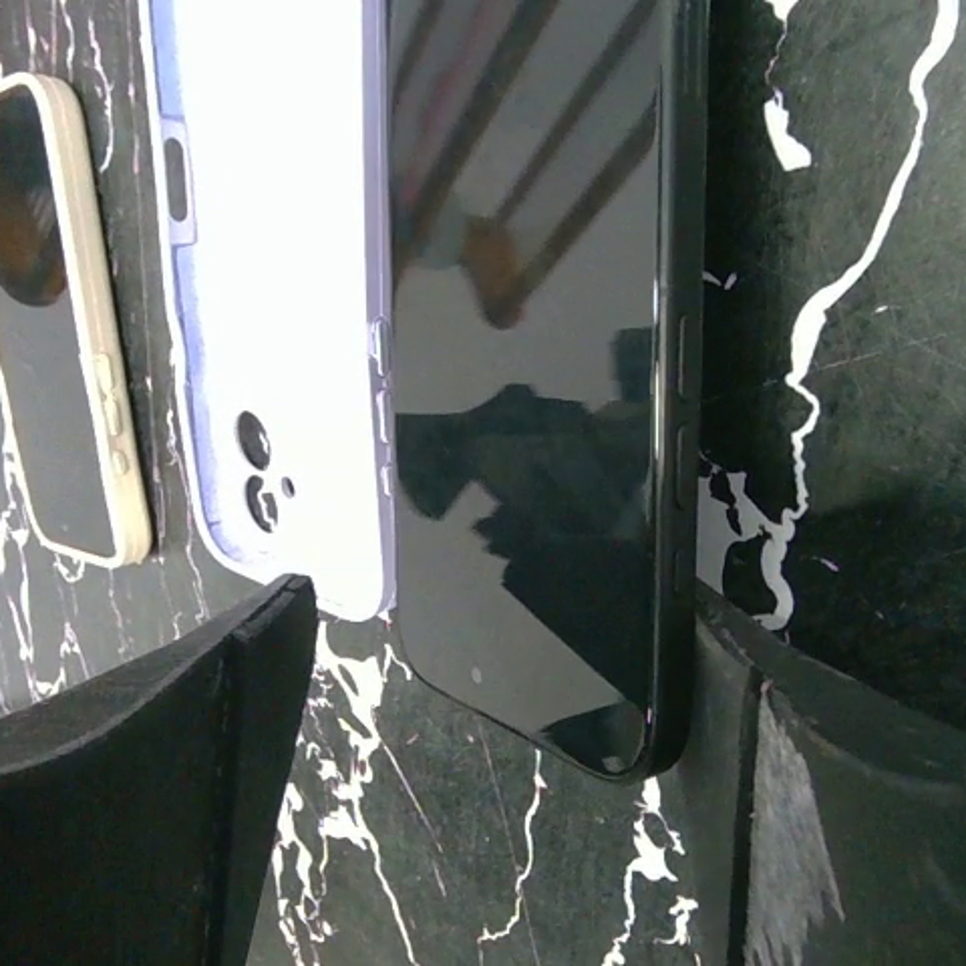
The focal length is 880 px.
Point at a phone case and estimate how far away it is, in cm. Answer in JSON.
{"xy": [57, 105], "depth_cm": 24.8}
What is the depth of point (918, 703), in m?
0.129
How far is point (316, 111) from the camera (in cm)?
18.2
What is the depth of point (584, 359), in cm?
13.3
